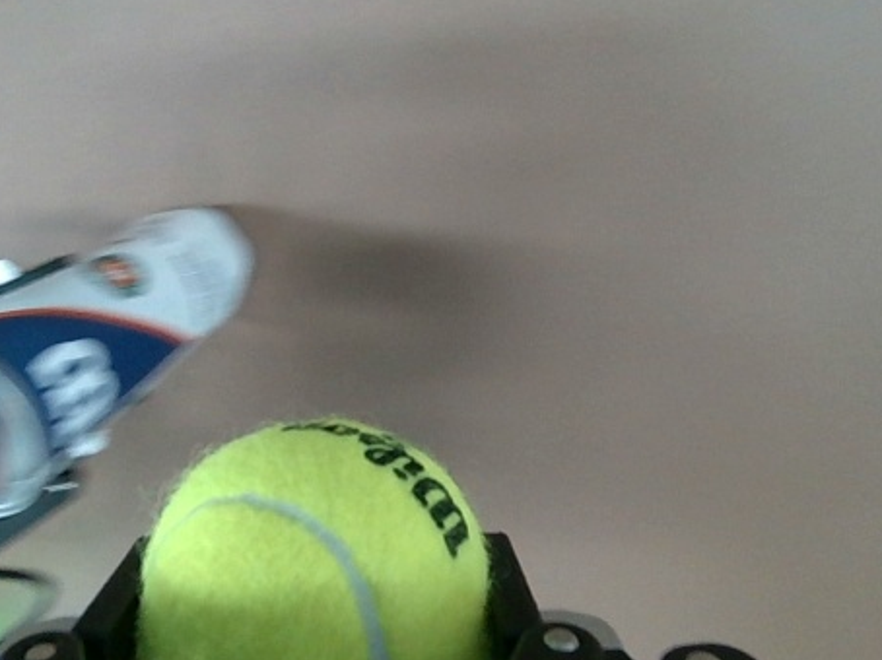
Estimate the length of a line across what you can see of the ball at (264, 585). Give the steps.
True size ≈ 6.2 cm
Edge pixels: (140, 585), (490, 585)
Apparent size = 490 − 140 = 350 px
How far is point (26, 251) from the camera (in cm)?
51.9
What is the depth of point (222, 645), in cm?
11.9
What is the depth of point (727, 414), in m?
0.368
